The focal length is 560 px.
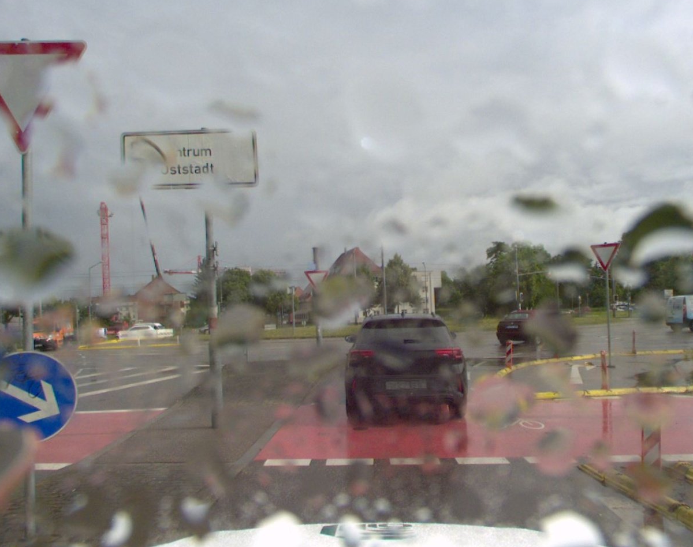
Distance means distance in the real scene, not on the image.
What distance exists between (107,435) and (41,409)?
0.45 m

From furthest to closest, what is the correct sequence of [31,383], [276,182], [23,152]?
[276,182]
[23,152]
[31,383]

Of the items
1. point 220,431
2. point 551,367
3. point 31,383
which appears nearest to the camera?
point 31,383

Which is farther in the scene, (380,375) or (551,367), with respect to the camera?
(551,367)

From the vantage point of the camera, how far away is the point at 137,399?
12.6 ft

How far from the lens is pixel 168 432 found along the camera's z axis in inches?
153

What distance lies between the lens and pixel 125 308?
3.85m

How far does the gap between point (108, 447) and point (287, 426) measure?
4.20 meters

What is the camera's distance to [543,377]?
16.4 meters

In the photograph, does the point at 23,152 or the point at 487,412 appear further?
the point at 487,412

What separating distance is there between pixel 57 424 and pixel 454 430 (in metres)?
5.08

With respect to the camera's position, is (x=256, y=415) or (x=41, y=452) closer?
(x=41, y=452)

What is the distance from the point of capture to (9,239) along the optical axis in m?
76.4

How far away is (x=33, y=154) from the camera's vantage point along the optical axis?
154 inches

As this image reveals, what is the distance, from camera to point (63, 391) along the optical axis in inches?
146

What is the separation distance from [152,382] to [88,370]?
19.1 inches

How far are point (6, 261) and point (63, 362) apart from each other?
272 feet

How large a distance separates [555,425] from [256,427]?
13.4ft

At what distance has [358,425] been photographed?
752 cm

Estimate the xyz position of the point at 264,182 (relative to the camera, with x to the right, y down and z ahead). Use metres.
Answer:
(-1.20, -1.27, 8.18)

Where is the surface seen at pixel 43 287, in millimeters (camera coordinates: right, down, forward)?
(-42269, 2018, 78815)

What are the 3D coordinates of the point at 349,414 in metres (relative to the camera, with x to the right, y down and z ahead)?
(0.03, 1.94, 7.65)

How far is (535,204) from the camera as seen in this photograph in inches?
604
